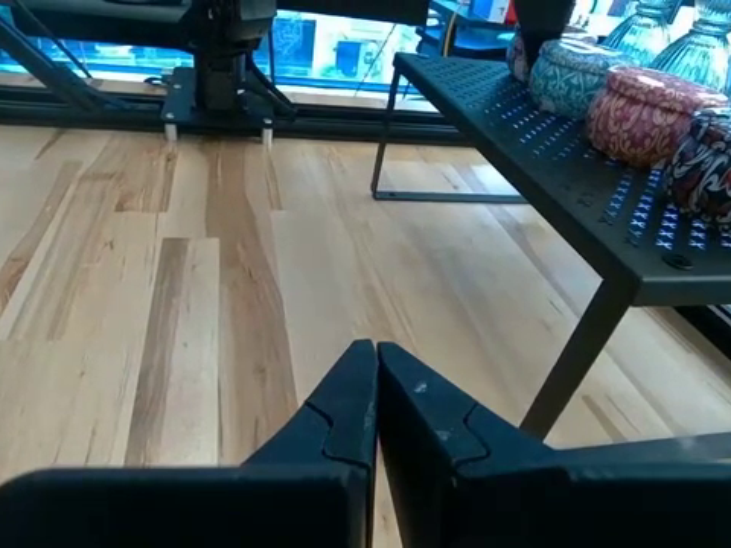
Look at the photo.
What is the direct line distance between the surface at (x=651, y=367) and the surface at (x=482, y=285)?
12.9 centimeters
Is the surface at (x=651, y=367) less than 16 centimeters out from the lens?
No
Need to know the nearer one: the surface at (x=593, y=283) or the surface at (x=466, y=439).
The surface at (x=466, y=439)
